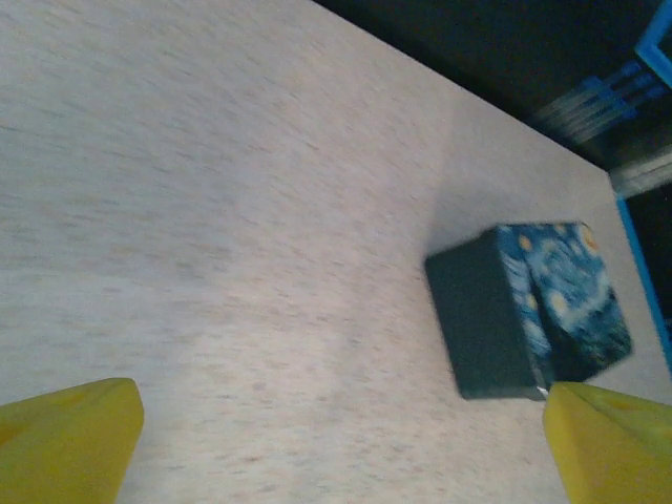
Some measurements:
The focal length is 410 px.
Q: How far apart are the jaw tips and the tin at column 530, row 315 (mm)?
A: 240
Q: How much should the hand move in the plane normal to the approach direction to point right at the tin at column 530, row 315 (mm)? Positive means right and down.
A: [134, 99]
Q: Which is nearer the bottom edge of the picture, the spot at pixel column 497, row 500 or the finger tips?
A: the spot at pixel column 497, row 500
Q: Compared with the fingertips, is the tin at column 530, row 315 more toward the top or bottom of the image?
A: top
